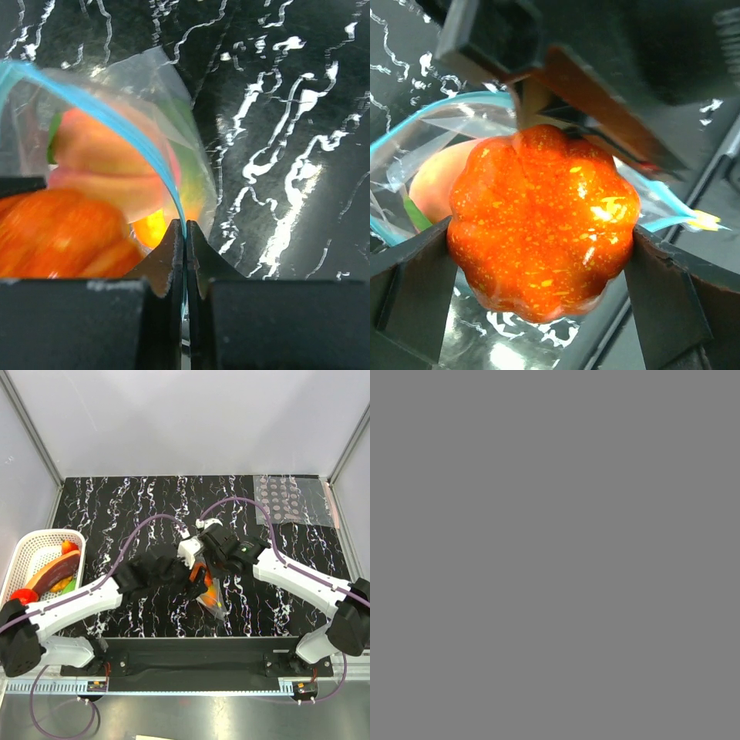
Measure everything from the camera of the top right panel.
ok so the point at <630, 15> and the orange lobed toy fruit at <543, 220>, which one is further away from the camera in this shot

The orange lobed toy fruit at <543, 220>.

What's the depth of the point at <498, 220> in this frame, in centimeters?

10.6 centimeters.

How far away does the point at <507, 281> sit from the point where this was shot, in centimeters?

10.4 centimeters.

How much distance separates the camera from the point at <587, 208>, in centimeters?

10.3 centimeters.

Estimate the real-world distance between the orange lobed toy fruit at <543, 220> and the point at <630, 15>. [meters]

0.068 meters.

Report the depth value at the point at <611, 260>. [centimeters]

9.7 centimeters.

